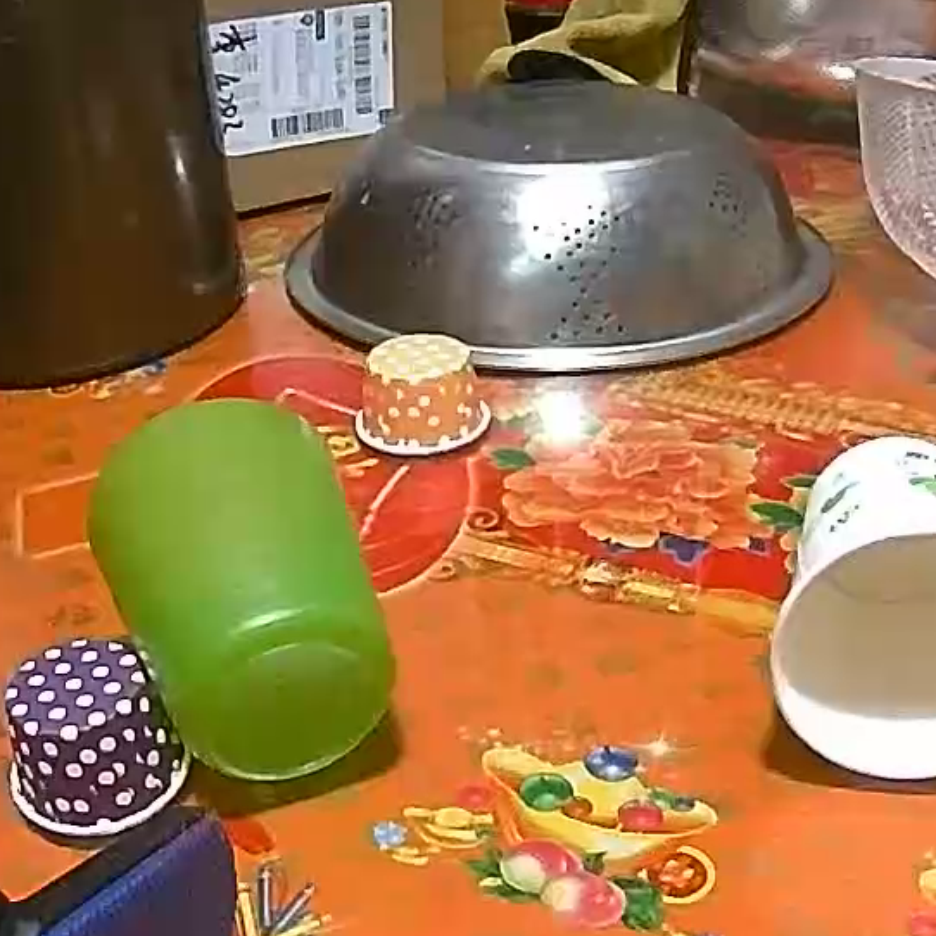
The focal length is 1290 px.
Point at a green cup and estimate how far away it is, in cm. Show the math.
Location: (218, 520)
Edge pixels: (130, 630), (360, 550)
Apparent span = √((360 - 130)² + (630 - 550)²) = 244 px
Actual span ≈ 6.2 cm
Depth = focal length · actual span / apparent span = 1290 · 6.2 / 244 = 32.8 cm
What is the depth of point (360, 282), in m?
0.551
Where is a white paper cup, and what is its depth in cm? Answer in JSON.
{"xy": [917, 645], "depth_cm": 31.2}
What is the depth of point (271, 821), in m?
0.313
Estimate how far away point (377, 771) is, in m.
0.331
